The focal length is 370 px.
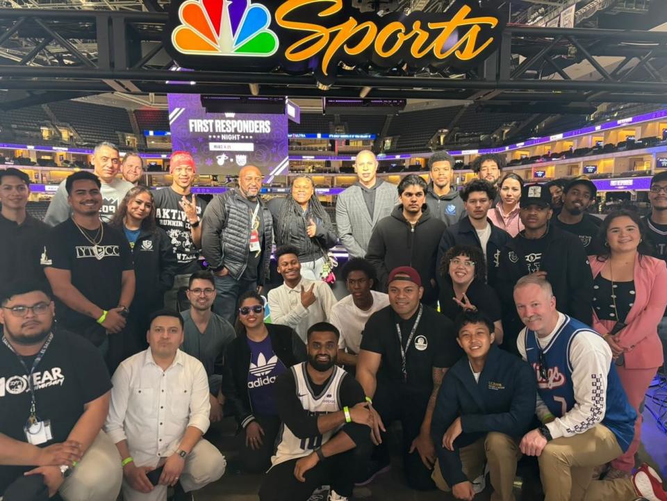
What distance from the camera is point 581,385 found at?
6.78ft

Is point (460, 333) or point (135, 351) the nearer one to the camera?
point (460, 333)

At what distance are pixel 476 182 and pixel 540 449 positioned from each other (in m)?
1.79

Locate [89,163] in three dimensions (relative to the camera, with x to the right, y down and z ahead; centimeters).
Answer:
(-1068, -381, 1636)

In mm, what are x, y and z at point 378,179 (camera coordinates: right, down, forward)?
(448, -708, 3727)

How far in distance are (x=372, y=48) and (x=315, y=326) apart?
230 cm

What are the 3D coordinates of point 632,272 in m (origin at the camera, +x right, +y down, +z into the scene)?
(2.00, 0.14, 2.49)

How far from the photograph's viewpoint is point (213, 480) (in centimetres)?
219

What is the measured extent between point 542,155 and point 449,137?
554 cm

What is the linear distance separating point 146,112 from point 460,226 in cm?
2063

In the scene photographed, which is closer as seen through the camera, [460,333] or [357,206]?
[460,333]

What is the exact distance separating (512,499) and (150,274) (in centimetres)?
288

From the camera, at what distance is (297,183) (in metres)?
3.49

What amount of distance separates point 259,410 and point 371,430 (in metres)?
0.80

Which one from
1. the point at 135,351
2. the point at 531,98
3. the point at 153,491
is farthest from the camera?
the point at 531,98

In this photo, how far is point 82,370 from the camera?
79.5 inches

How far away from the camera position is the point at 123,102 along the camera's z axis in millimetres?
18703

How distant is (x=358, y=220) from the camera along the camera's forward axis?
359 cm

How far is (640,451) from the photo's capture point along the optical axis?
2615 millimetres

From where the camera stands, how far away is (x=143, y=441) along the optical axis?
212cm

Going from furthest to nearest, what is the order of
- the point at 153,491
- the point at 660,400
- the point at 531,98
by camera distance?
the point at 531,98 > the point at 660,400 > the point at 153,491

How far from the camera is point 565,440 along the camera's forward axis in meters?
2.08

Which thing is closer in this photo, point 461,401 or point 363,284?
point 461,401
